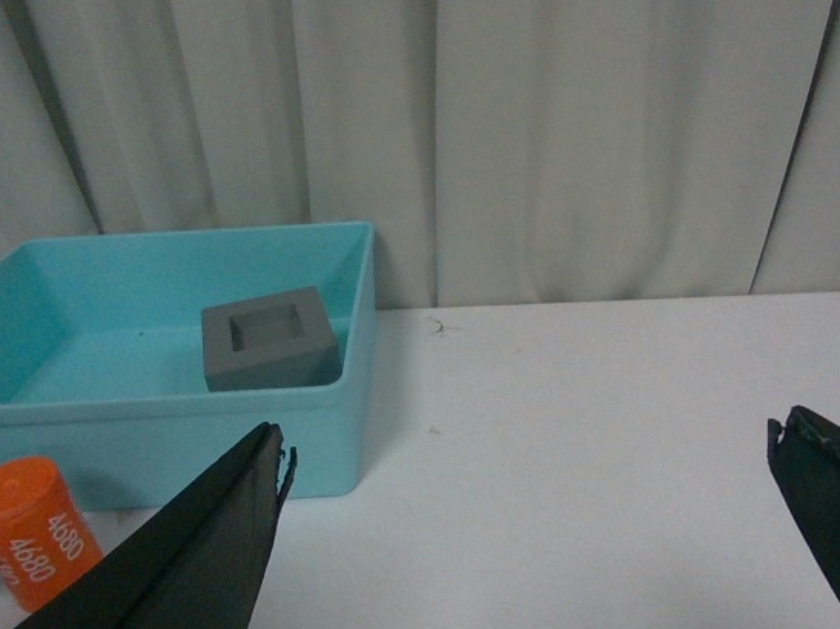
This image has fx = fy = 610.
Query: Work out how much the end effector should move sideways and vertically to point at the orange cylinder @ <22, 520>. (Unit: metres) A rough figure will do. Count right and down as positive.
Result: [-0.23, 0.19]
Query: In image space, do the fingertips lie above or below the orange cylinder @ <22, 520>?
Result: above
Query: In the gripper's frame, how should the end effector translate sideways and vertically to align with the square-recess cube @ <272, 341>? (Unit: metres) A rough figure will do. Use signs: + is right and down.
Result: [-0.14, 0.19]
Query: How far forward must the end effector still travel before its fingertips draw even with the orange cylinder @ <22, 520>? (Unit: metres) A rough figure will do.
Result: 0.13
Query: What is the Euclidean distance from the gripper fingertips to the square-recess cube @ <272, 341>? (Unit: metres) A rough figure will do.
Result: 0.37
